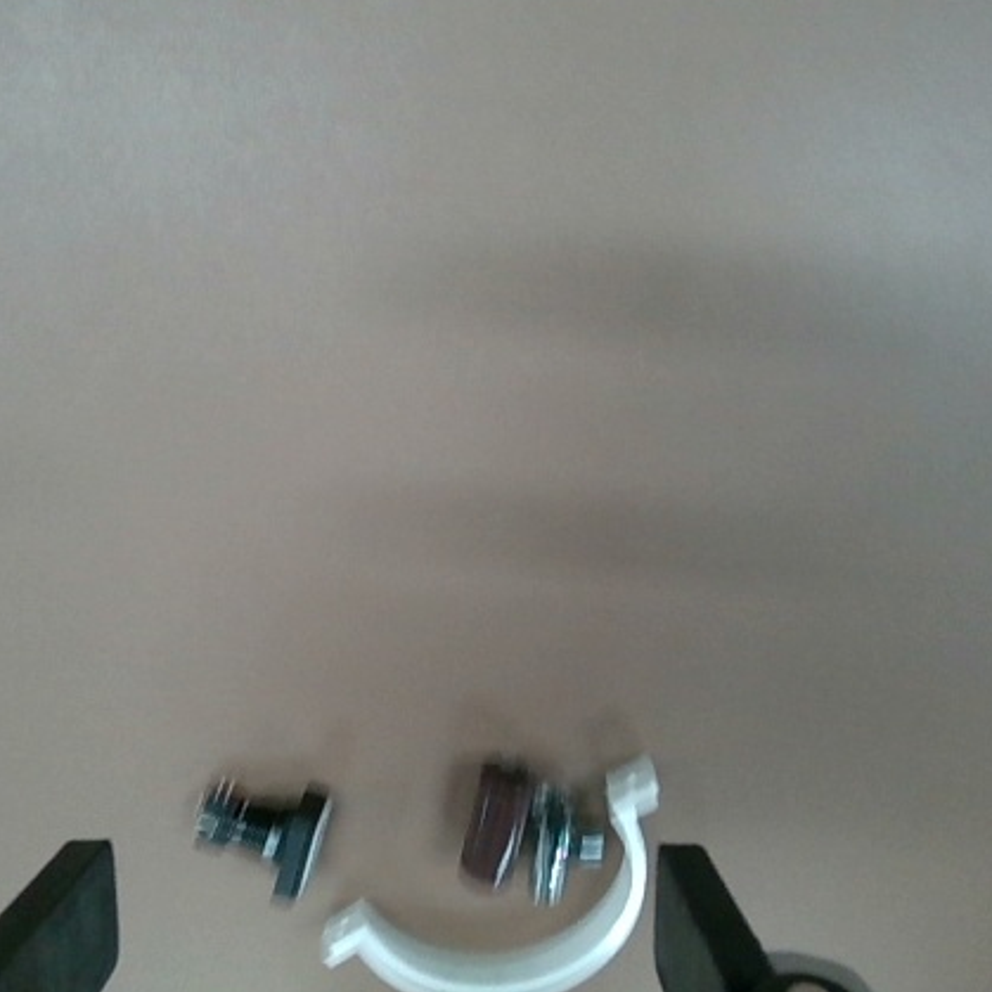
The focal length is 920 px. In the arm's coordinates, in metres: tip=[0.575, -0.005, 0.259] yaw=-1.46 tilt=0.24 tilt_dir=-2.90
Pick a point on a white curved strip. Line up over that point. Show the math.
White curved strip: pixel (507, 962)
Spot straight below the gripper: (401, 496)
Error right in the image ≈ 0.052 m
Error up in the image ≈ -0.275 m
Image right, in the arm's axes = (cos(yaw), sin(yaw)) = (cos(-1.46), sin(-1.46)) = (0.111, -0.994)
Image up, in the arm's axes = (-sin(yaw), cos(yaw)) = (0.994, 0.111)
Move = error right · image right + error up · image up = 0.052 · (0.111, -0.994) + (-0.275) · (0.994, 0.111) = (-0.268, -0.082) m
Goal = tip + move = (0.575, -0.005) + (-0.268, -0.082) = (0.307, -0.087) m
Distance to move = √((-0.268)² + (-0.082)²) = 0.280 m
Lined up before the move (within 0.02 m)? 0.280 ≥ 0.02, so no
